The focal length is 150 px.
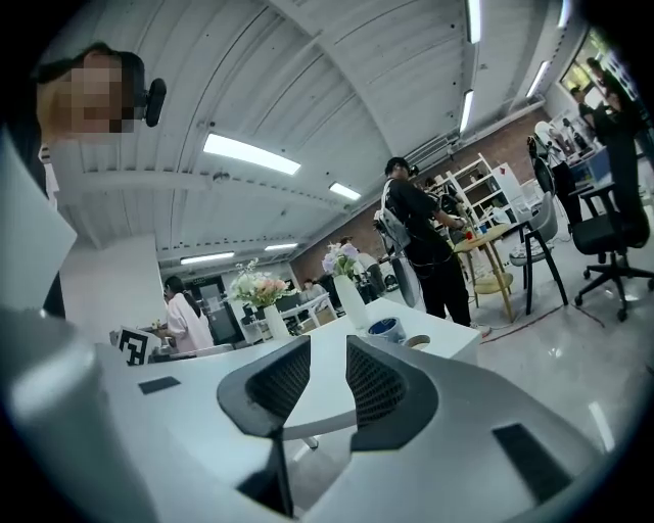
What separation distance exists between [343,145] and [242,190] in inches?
72.31

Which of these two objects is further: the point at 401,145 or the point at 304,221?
the point at 304,221

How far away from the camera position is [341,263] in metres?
0.51

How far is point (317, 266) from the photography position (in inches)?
189.57

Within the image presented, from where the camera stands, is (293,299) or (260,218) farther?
(260,218)

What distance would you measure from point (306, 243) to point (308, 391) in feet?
15.85

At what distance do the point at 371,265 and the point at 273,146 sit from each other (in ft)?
10.02

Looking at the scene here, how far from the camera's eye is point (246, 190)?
213.9 centimetres

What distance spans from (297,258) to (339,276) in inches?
185.08

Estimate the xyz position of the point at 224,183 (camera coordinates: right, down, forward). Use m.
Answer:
(-1.477, -1.106, 1.824)

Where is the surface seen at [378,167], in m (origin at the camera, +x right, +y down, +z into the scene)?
(1.225, -2.279, 3.312)

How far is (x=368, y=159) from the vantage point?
292.5 cm

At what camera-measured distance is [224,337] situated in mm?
3944

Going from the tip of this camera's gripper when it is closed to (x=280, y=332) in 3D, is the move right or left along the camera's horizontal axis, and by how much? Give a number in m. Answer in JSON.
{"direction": "left", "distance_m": 0.199}

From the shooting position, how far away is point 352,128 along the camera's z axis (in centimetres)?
197.5

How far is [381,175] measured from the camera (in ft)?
12.21

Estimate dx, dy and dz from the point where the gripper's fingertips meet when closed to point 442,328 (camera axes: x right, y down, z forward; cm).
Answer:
(26.3, 9.8, 17.5)

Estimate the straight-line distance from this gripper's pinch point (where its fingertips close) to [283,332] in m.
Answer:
0.61

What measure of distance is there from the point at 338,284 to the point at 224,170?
90.98 inches

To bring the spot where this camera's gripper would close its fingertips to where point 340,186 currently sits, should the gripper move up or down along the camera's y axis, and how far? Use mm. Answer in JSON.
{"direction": "up", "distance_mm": 1522}

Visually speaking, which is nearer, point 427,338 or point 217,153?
point 427,338

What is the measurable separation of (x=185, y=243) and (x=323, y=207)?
3.31 meters

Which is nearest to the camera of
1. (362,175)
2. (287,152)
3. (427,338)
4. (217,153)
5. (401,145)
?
(427,338)

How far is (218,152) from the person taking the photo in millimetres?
1113

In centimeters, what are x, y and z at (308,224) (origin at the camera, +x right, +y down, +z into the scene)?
(-62.2, -114.5, 471.4)

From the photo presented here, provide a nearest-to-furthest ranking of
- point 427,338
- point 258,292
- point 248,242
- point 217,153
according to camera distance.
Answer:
point 427,338, point 258,292, point 217,153, point 248,242

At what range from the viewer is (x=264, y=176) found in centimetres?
221.5
